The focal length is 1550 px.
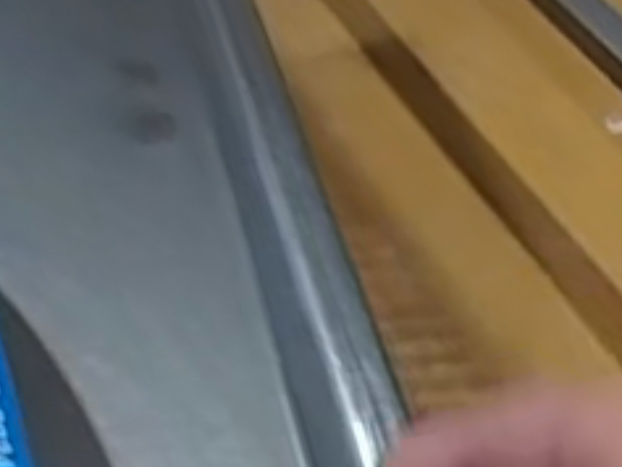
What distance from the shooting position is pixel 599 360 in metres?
2.081

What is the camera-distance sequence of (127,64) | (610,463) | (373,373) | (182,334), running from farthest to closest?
(127,64), (182,334), (373,373), (610,463)

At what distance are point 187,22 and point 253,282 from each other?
0.818 feet

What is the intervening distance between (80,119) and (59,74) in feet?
0.137

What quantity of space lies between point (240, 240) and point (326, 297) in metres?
0.100

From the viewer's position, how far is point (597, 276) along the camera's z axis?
6.831ft

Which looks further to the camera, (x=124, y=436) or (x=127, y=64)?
(x=127, y=64)

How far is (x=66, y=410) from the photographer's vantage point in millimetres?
747

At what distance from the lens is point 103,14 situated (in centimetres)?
100.4

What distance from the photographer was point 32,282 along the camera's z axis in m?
0.815

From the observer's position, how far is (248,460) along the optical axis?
0.719 meters

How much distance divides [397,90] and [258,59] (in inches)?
51.44

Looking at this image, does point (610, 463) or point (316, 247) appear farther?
point (316, 247)

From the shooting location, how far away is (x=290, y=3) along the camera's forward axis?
8.316 ft

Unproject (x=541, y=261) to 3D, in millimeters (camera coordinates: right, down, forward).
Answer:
(314, 37, 2103)

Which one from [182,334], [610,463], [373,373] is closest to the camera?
[610,463]

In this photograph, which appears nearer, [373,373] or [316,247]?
[373,373]

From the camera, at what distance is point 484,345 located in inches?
80.21

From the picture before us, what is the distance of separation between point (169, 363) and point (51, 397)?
0.201ft

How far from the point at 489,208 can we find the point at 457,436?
1.688 m

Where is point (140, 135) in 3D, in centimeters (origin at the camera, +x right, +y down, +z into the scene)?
(-10.2, -5.9, 93.0)

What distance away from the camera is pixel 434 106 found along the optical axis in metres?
2.277

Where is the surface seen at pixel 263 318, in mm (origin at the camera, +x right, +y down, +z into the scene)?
(-24, 44, 799)
